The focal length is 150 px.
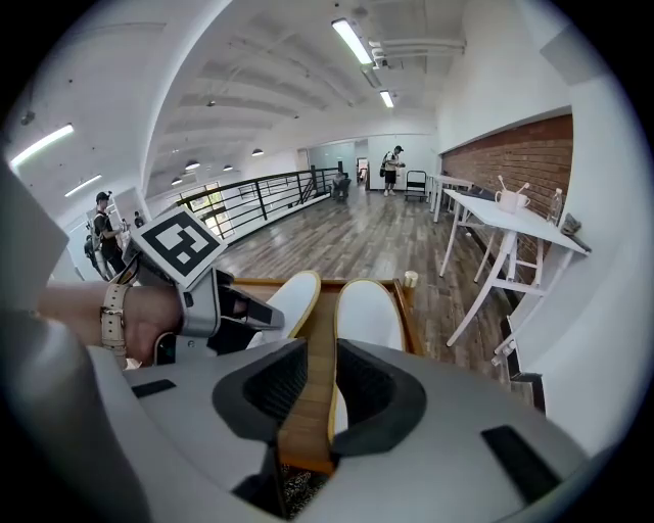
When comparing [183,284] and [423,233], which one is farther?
[423,233]

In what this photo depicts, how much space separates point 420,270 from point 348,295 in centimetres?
138.9

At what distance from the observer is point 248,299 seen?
158 mm

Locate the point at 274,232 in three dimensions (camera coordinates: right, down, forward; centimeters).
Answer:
(-88.7, -60.0, 271.5)

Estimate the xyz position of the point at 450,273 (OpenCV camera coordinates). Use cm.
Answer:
(121.3, 7.8, 122.3)

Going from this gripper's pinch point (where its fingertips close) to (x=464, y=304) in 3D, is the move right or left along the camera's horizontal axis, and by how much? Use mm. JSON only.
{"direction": "right", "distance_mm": 1087}

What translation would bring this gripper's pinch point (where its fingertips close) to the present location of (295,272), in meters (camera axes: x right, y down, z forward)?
(-0.271, 0.021, 1.461)

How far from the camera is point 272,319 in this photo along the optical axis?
0.178 meters

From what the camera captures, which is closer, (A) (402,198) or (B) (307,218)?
(B) (307,218)

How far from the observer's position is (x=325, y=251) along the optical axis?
1858mm

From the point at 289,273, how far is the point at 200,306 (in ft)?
4.905

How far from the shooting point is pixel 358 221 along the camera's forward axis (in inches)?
104.95

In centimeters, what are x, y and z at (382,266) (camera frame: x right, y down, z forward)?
(59.4, 1.0, 147.0)

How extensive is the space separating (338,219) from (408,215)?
1.399 metres

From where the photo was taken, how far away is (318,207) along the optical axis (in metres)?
3.907

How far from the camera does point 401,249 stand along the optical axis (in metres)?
1.686

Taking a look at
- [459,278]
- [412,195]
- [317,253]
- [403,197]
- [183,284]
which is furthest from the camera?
[403,197]

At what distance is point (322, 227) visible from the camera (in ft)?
8.510

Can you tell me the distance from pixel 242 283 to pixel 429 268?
1.580 meters

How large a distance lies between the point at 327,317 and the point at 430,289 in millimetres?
1231

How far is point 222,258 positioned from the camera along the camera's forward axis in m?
2.104

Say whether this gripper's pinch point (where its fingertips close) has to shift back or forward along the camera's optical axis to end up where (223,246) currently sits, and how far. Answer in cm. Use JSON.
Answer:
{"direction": "forward", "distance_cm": 2.9}

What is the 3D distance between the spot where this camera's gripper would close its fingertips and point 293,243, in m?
2.150

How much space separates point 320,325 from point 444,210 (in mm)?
4023

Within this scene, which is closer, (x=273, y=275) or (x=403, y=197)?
(x=273, y=275)

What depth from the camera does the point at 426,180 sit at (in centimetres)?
339.5

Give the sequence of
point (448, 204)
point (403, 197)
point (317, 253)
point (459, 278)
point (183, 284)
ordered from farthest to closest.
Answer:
point (403, 197), point (448, 204), point (317, 253), point (459, 278), point (183, 284)
